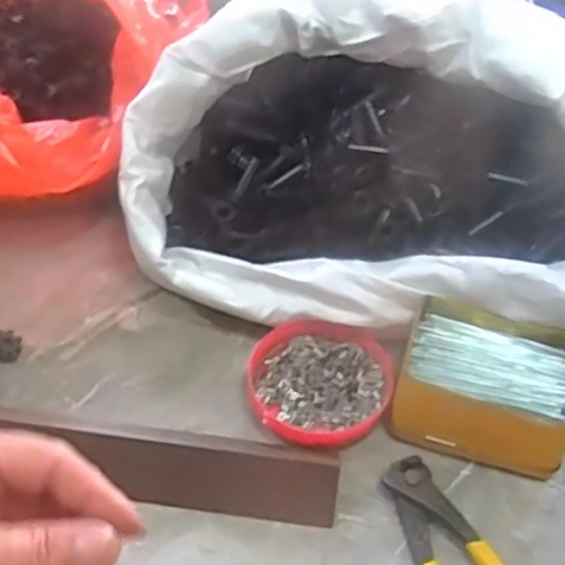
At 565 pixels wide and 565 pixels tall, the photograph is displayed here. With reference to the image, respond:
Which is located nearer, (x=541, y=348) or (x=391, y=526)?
(x=391, y=526)

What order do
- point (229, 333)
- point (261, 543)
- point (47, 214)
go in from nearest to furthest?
1. point (261, 543)
2. point (229, 333)
3. point (47, 214)

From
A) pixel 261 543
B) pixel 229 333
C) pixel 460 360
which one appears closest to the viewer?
pixel 261 543

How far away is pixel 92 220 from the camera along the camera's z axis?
1.998ft

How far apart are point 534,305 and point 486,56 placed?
175 mm

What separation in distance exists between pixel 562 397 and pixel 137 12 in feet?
1.41

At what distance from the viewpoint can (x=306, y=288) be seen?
1.603 ft

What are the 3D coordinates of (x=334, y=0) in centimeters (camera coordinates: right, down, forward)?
(3.7, -20.0, 52.9)

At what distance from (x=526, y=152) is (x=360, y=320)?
6.79 inches

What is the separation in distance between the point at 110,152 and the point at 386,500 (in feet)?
1.03

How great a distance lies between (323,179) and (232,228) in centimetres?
7.8

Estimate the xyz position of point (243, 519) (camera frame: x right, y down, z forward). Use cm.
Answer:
(-2.2, 13.6, 42.2)

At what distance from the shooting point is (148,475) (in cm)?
42.6

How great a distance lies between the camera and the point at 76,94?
2.010 feet

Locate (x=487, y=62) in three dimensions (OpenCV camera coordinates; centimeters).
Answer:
(13.9, -15.0, 49.7)

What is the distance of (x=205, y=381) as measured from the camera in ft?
1.62

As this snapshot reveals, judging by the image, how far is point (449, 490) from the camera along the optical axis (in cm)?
44.2

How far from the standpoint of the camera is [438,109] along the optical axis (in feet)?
1.82

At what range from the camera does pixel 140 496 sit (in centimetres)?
42.2

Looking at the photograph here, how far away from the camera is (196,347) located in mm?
514

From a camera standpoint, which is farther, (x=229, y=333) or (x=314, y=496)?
(x=229, y=333)

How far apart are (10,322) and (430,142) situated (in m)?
0.32

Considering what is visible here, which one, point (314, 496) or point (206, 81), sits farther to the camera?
point (206, 81)
